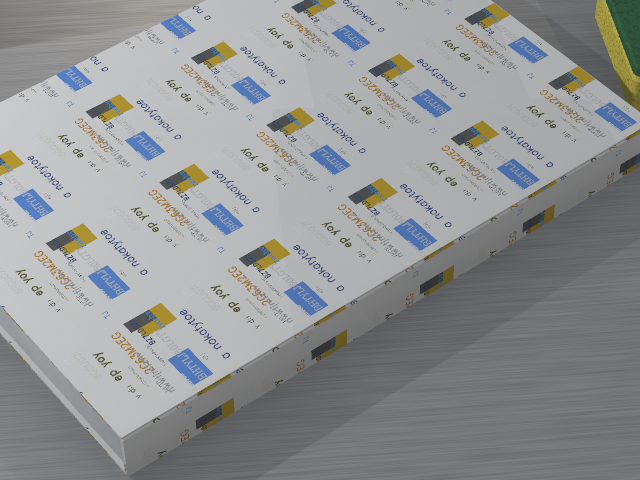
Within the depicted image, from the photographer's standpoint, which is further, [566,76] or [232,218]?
[566,76]

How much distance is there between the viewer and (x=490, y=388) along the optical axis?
2.344ft

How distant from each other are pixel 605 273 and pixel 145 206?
175 mm

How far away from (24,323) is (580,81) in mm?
244

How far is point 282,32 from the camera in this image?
2.688 feet

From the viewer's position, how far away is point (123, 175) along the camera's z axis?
76.3cm

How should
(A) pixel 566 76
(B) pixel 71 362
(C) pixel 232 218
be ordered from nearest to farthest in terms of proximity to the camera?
(B) pixel 71 362
(C) pixel 232 218
(A) pixel 566 76

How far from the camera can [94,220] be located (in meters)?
0.75

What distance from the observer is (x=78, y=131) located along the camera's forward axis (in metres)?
0.78

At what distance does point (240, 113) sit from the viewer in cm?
78.6

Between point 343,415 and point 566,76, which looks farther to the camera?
point 566,76

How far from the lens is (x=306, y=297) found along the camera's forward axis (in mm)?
718

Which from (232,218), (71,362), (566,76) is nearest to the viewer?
(71,362)

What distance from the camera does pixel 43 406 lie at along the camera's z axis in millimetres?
712

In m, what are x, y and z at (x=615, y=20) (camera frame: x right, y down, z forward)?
(0.121, -0.090, 0.818)

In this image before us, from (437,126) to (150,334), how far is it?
150 millimetres

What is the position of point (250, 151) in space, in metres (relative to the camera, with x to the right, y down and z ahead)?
(-0.027, -0.034, 0.771)

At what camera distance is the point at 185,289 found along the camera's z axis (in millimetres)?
722

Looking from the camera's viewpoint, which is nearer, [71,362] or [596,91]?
[71,362]

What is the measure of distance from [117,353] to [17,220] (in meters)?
0.08

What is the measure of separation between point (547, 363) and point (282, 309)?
9.8cm

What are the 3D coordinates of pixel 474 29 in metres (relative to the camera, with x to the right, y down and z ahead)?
(0.063, -0.086, 0.819)

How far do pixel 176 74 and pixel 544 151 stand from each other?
0.15 meters
